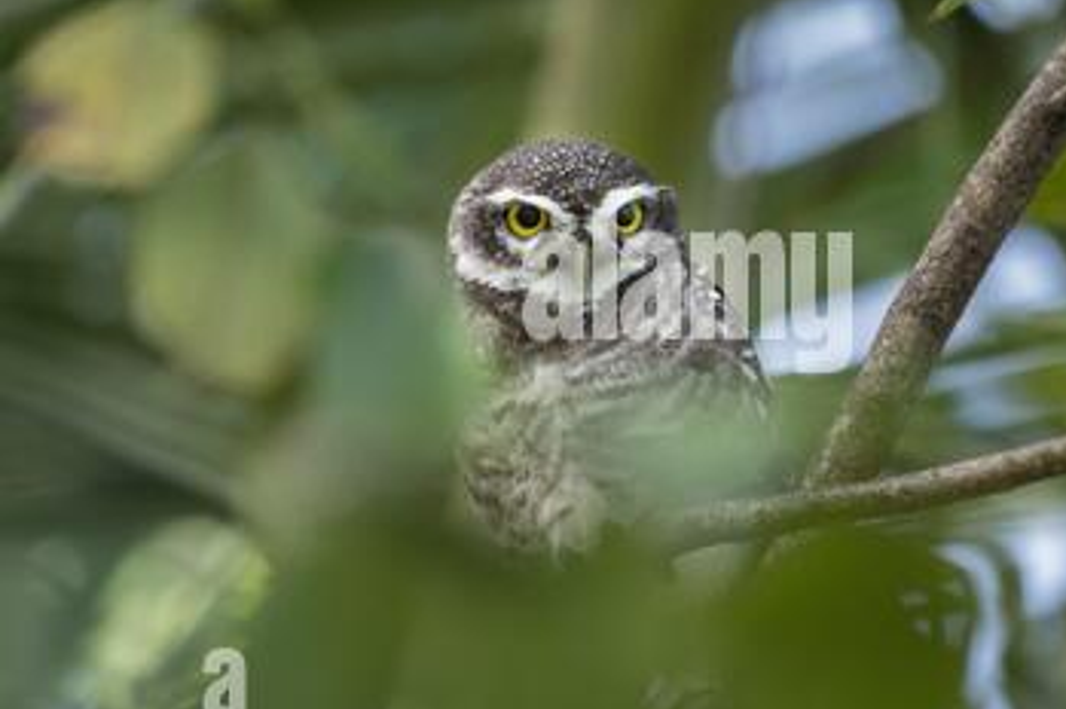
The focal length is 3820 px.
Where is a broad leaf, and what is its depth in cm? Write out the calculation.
Location: (230, 264)
Edge pixels: (218, 380), (245, 139)
Size in the image = √((245 - 218)² + (380 - 139)²) = 243 px
True size ≈ 9.0 cm
Distance from the camera = focal length × true size / size in the image = 3820 × 9.0 / 243 = 141.5 cm
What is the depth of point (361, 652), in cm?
93.8
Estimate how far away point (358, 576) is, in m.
0.93
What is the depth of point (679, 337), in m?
1.89
